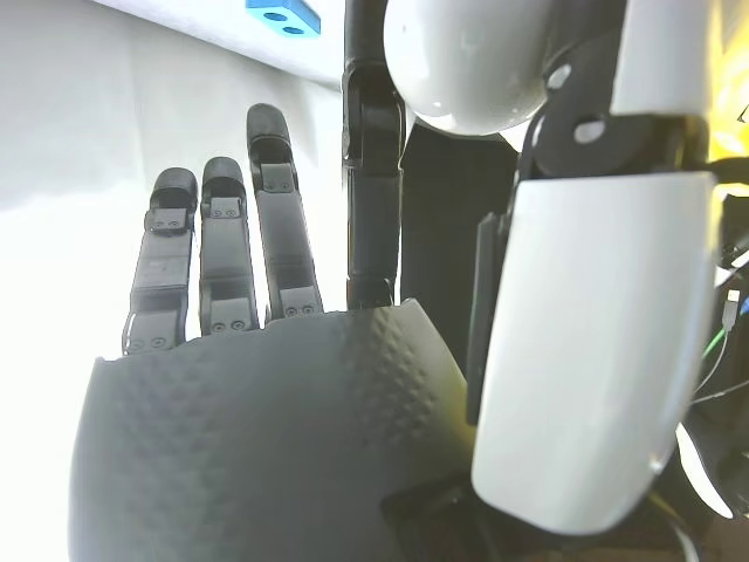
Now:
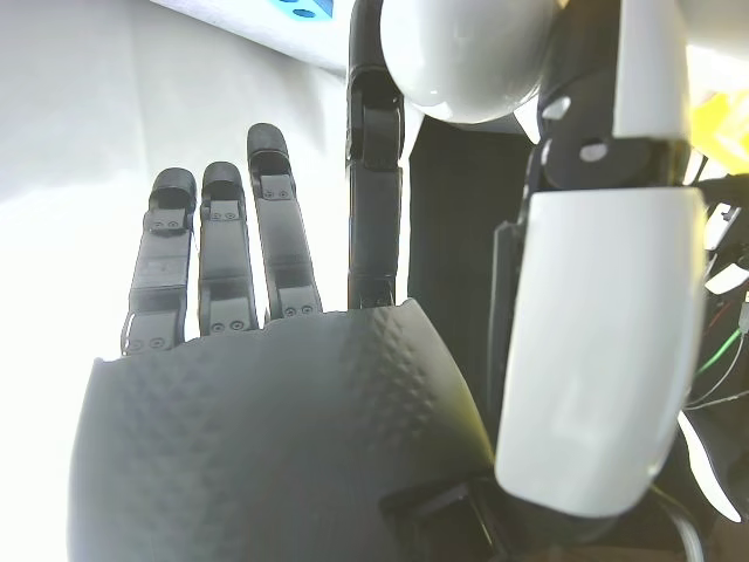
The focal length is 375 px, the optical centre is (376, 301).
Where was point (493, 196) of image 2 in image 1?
[482, 204]
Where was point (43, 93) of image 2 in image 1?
[45, 105]
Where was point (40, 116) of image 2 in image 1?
[41, 127]
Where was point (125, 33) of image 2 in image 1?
[124, 48]
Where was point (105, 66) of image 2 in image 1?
[105, 79]
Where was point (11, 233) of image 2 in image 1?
[10, 241]
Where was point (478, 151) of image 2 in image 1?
[467, 161]
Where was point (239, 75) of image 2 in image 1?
[234, 89]
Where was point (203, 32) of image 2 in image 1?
[199, 47]
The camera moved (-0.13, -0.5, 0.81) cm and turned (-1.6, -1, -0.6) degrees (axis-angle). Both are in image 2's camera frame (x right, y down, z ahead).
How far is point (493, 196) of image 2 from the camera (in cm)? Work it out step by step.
Same point in image 1: (482, 204)
Lens distortion: small
Without the rotation = (482, 204) rotated by (1.6, 1, 0.6) degrees = (491, 193)
Disparity in y = 193 - 196 = -3 px, too small to triangulate
Depth ≈ 60.9 cm
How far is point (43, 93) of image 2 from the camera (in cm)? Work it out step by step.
Same point in image 1: (45, 105)
Lens distortion: too large to triangulate
Depth ≈ 22.4 cm
